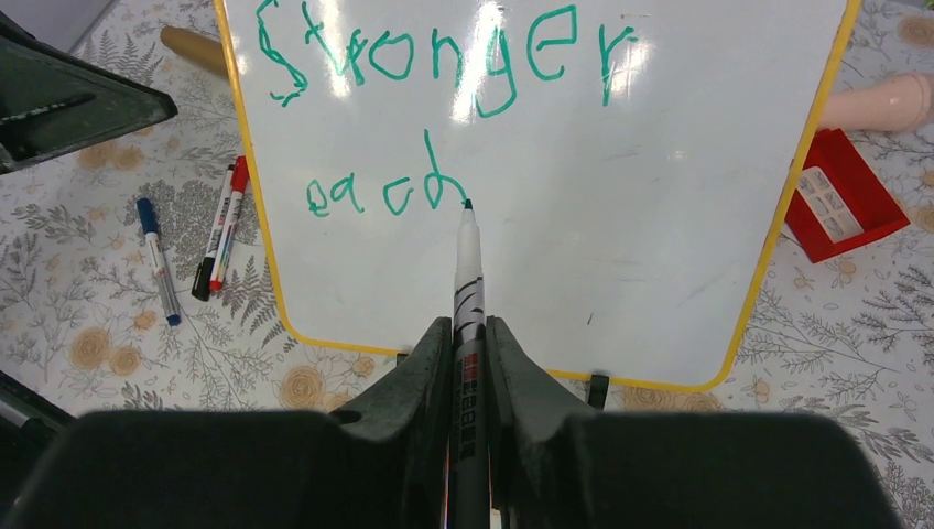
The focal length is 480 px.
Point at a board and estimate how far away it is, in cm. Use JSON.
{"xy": [611, 116], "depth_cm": 27.2}
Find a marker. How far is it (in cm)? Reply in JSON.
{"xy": [144, 206], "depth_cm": 47.6}
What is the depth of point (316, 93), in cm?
29.8
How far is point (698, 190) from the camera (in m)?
0.276
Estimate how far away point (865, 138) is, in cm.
43.1
